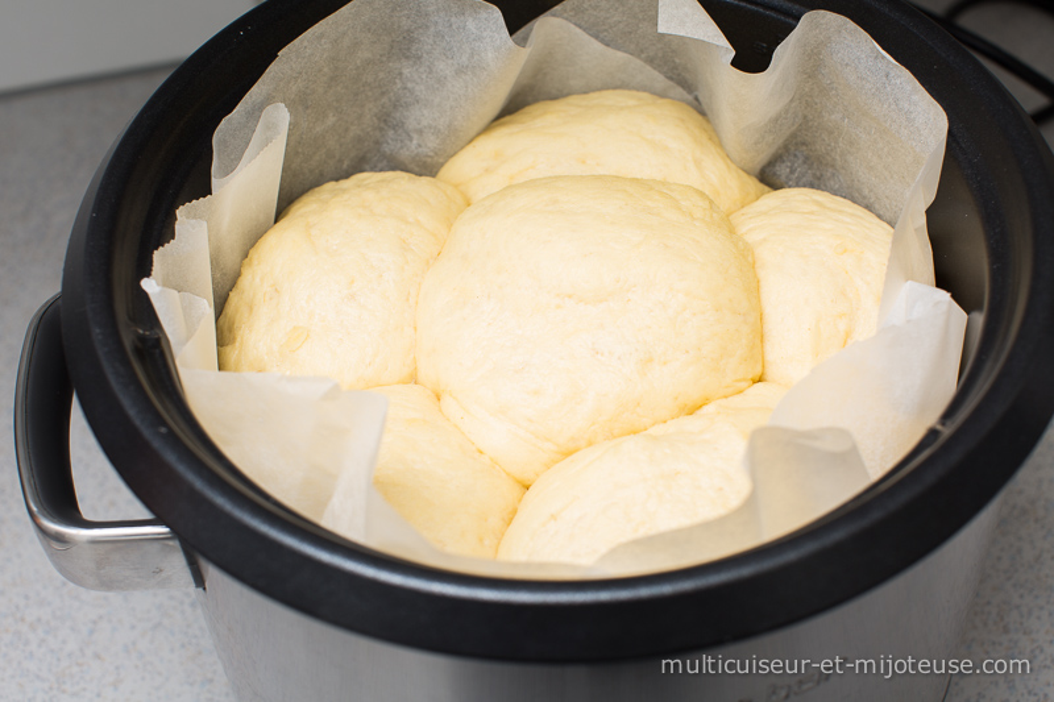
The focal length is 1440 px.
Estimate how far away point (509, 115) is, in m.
0.548
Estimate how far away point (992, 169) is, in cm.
42.4
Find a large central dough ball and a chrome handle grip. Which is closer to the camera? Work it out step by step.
Large central dough ball: at (584, 316), depth: about 43.5 cm
Chrome handle grip: at (57, 490), depth: about 39.4 cm
Depths: 39.4 < 43.5
Closer to the camera: chrome handle grip
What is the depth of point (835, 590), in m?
0.337
